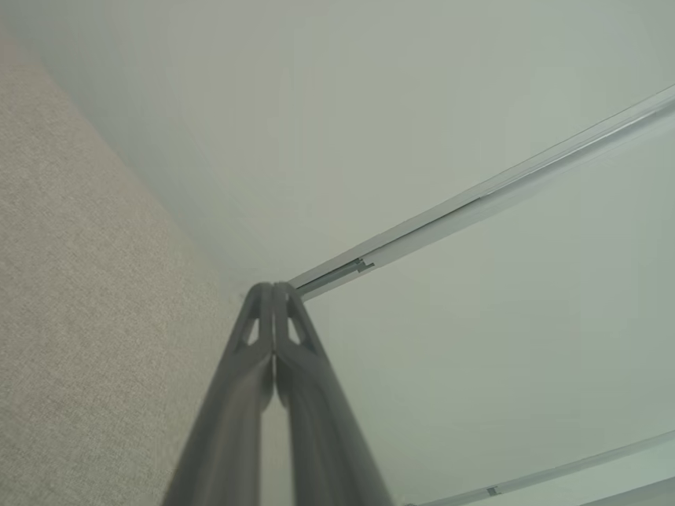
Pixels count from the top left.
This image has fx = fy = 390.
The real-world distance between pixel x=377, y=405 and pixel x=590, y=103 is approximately 79.4 centimetres.
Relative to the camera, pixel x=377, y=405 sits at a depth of 102.5 centimetres.
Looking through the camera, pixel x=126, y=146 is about 59.7 centimetres away.
